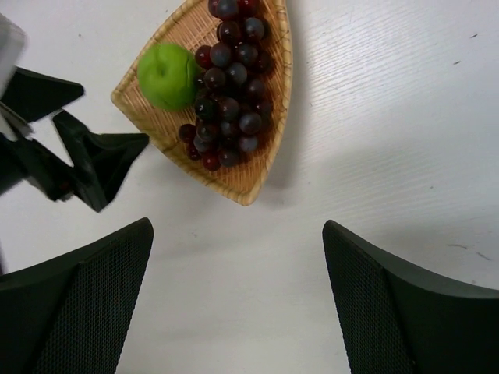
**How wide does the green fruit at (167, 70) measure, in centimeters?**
5.7

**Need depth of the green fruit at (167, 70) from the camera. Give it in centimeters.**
29.1

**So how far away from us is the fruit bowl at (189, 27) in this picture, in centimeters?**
33.2

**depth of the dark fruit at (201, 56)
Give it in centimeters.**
27.9

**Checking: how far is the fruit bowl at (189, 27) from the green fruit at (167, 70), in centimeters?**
7.7

